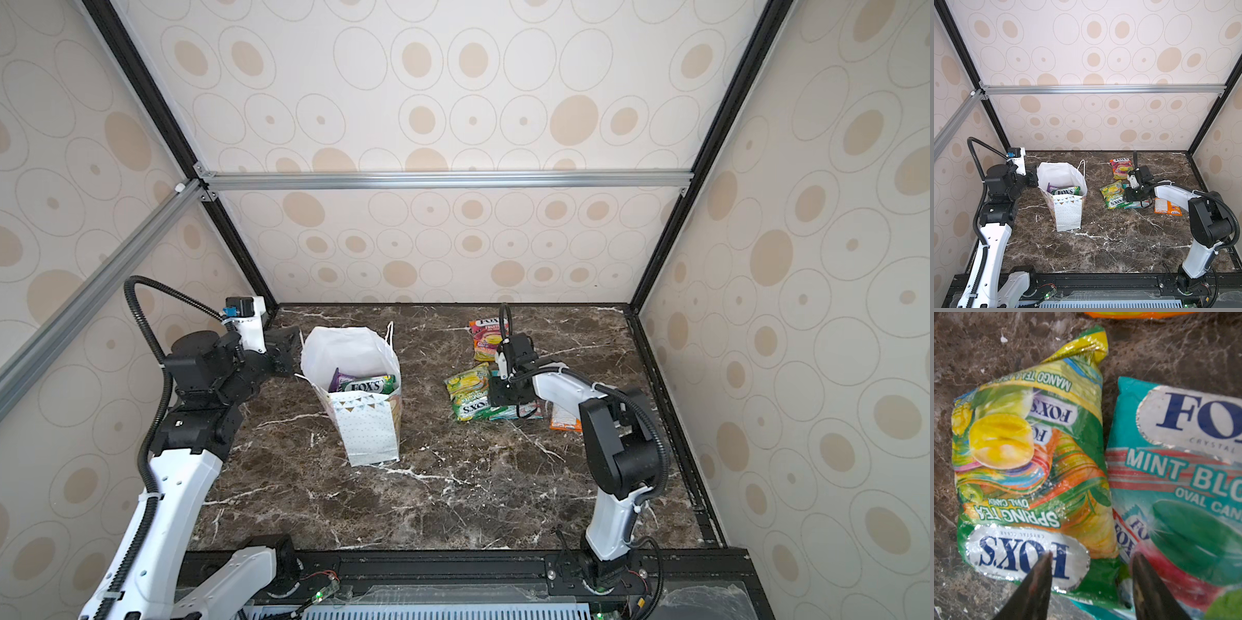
quick check: the yellow-green pouch at 1029,472 left or right of the tool tip
left
How far from the tips of my gripper is the teal pouch at 1219,498? Report lengths in millimetres.
about 73 millimetres
by how far is the yellow-green pouch at 1029,472 above or below the gripper axis in the wrist cam image
Report lengths in millimetres.
up by 37 millimetres
How far must I push the gripper forward so the fingertips line up with the yellow-green pouch at 1029,472? Report lengths in millimetres.
about 29 millimetres
